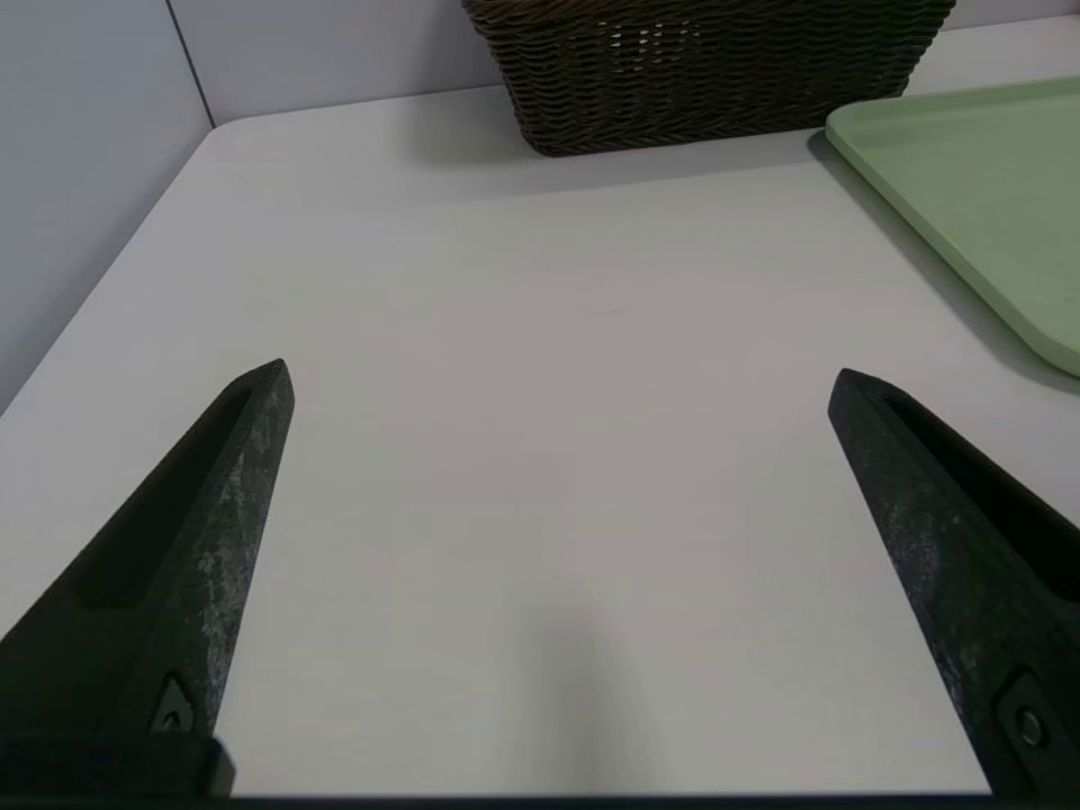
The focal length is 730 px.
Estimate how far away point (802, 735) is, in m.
0.18
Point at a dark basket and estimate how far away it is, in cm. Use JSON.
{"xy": [631, 71], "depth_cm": 41.1}
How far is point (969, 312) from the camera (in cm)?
29.6
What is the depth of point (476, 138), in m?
0.50
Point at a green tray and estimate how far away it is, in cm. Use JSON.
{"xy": [1051, 178], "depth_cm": 36.5}
